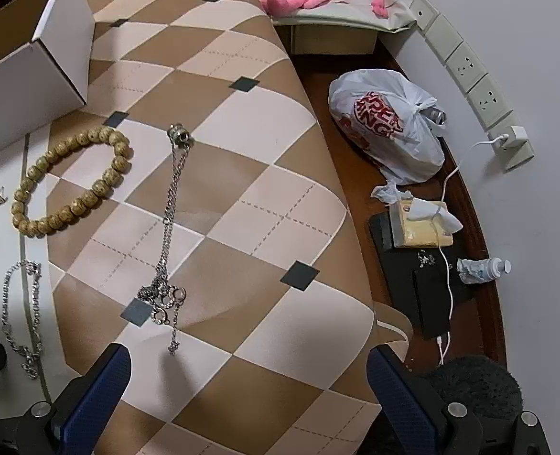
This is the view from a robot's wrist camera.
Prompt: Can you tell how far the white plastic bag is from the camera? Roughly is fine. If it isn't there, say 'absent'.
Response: 20 inches.

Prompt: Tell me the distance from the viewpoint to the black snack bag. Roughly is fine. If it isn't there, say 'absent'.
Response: absent

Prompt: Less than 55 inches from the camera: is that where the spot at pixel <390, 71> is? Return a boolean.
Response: True

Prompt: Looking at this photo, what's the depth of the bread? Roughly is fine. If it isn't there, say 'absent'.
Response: absent

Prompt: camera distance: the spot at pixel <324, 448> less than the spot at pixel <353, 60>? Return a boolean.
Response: True

